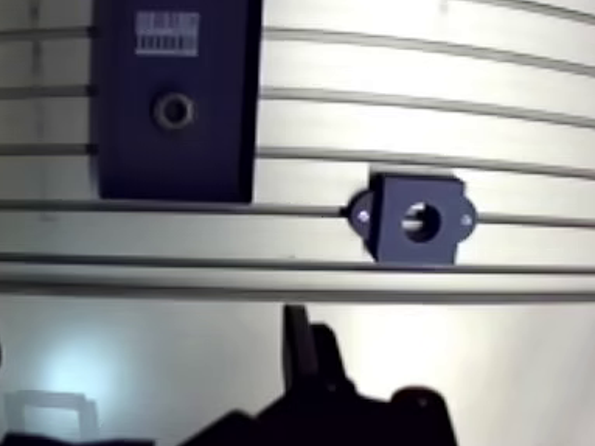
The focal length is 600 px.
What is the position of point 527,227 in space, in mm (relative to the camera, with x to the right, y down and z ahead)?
(222, 3, 546)

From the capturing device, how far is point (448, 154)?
517mm

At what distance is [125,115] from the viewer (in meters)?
0.470

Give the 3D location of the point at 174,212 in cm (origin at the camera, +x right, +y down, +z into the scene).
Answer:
(-10.5, -1.0, 50.4)

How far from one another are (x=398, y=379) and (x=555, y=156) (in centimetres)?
26.4

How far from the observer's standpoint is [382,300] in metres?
0.541

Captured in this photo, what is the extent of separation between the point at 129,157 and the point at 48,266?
129mm

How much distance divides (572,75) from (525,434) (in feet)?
1.264

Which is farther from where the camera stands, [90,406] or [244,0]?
[90,406]

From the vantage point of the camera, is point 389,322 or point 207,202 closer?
point 207,202

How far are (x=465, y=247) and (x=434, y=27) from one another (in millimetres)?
203

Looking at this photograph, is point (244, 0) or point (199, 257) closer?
point (244, 0)

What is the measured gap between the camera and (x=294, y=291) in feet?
1.757

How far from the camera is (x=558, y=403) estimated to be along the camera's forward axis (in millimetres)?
598

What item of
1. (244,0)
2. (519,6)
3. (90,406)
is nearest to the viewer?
(244,0)

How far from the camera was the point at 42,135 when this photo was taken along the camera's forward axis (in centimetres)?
47.1

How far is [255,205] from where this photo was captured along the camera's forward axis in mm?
515

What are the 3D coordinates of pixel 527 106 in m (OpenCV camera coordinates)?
(0.212, -0.108, 0.512)

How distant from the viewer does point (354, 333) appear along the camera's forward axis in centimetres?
54.3

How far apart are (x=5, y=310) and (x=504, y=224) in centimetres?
47.3

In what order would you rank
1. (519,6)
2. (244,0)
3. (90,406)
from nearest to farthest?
(244,0) → (519,6) → (90,406)

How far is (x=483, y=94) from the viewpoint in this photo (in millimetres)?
504

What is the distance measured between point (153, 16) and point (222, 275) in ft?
0.762
